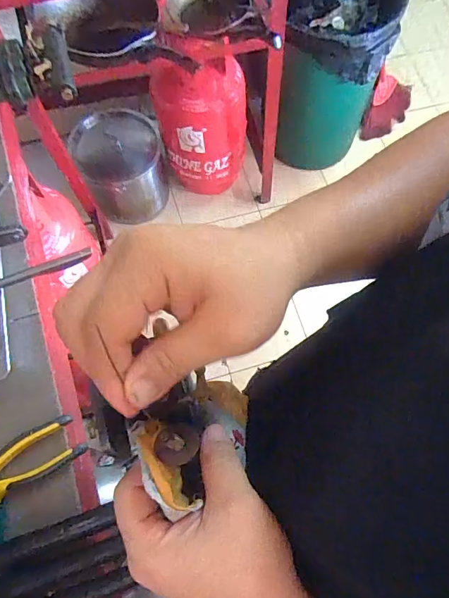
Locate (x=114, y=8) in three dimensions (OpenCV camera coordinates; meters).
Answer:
(-0.248, -0.671, 1.177)

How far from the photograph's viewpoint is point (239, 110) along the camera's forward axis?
1.524 meters

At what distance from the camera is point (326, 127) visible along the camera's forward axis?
1.820 meters

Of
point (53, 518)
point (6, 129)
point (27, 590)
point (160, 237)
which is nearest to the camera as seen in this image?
point (160, 237)

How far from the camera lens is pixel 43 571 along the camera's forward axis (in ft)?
1.397

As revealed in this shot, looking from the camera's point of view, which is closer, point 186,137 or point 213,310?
point 213,310

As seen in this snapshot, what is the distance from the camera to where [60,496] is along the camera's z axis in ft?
1.652

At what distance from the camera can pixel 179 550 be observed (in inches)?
8.35

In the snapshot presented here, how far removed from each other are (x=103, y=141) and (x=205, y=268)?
5.143ft

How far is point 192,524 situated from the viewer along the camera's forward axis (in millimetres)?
222

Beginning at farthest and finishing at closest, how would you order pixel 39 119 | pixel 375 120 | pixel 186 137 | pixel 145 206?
pixel 375 120 → pixel 145 206 → pixel 186 137 → pixel 39 119

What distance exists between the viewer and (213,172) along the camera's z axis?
5.475 ft

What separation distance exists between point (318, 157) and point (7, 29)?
46.87 inches

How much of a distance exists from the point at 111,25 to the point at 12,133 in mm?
626

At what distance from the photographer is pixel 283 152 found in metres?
1.841

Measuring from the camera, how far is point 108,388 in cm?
20.9

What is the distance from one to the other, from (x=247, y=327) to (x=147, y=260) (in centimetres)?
5.8

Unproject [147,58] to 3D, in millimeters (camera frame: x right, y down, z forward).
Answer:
(-169, -551, 1138)

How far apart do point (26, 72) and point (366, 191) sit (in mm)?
658

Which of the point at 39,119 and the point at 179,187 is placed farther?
the point at 179,187

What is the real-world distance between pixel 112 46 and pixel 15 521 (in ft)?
3.917

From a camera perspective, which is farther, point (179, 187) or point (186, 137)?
point (179, 187)

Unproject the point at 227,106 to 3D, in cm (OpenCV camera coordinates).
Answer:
(2.7, -60.2, 149.7)
